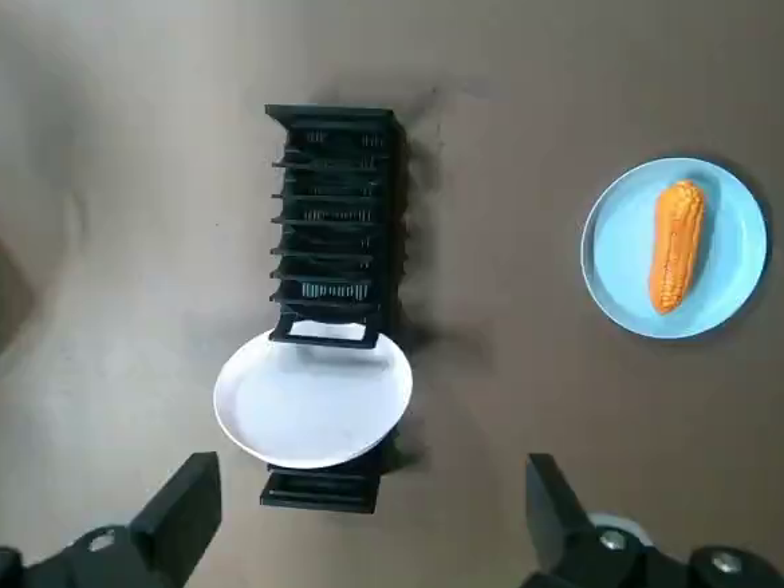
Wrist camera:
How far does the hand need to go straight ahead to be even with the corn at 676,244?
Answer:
Roughly 35.5 centimetres
